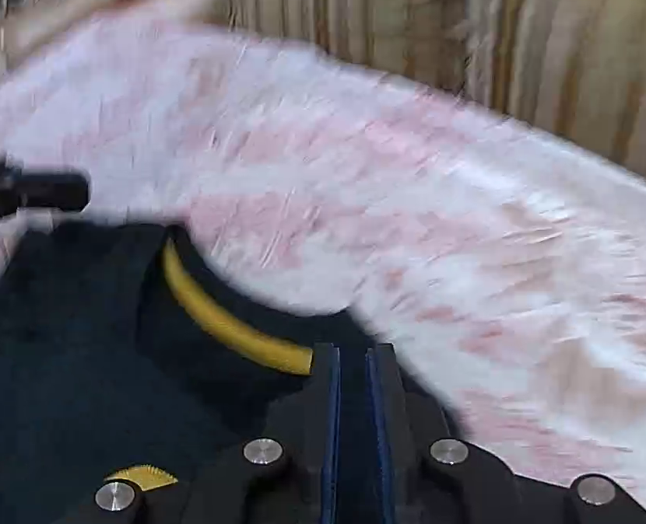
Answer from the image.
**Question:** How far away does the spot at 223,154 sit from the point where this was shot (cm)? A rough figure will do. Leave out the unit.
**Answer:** 31

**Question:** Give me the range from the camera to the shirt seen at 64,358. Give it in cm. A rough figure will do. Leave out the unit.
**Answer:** 20

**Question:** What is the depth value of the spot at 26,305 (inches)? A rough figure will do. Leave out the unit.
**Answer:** 9

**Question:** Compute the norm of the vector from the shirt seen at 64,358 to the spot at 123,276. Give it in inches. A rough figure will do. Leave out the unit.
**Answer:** 2

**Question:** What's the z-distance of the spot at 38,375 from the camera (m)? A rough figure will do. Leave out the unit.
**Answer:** 0.19

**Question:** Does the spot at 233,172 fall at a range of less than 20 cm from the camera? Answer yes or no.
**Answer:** no

